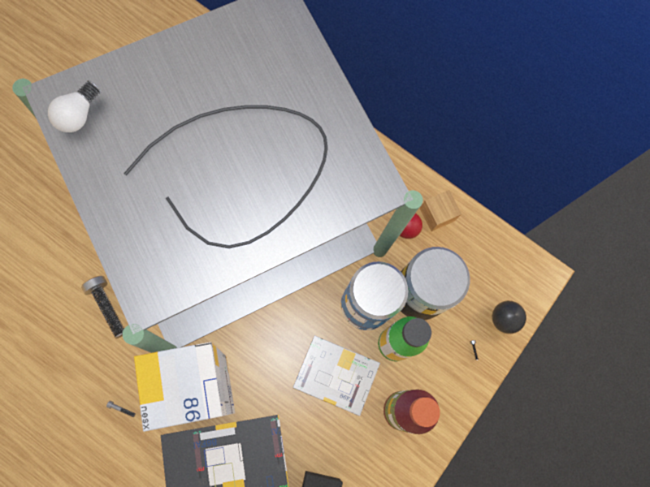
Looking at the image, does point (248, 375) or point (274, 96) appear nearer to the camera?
point (274, 96)

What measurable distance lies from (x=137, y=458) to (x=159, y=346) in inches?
7.33

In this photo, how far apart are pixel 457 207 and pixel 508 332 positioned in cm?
17.1

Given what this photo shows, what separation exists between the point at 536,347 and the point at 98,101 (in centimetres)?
131.1

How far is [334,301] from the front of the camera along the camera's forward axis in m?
0.860

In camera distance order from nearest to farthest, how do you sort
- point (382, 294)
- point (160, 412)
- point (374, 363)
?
point (160, 412)
point (382, 294)
point (374, 363)

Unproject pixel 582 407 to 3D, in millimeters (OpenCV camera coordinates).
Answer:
(632, 403, 1632)

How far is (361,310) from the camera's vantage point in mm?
738

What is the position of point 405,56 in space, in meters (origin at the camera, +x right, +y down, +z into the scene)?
(0.148, -0.347, 1.235)

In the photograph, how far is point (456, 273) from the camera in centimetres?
76.6

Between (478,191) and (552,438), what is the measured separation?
24.87 inches

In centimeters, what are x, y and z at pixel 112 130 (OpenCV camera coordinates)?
(-20.9, -11.2, 65.6)

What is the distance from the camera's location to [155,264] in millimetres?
628

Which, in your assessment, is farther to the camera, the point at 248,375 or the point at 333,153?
the point at 248,375

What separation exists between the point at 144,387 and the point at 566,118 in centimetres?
79.9

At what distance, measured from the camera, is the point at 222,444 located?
0.787 meters

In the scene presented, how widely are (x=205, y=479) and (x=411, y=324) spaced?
1.003ft

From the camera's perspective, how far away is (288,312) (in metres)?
0.853

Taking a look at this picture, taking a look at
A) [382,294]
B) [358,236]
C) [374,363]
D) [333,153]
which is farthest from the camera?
[358,236]

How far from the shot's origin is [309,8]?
1311 mm

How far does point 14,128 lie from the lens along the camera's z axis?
2.904 ft

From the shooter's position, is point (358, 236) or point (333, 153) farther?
point (358, 236)

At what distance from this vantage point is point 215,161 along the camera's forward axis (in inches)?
25.82
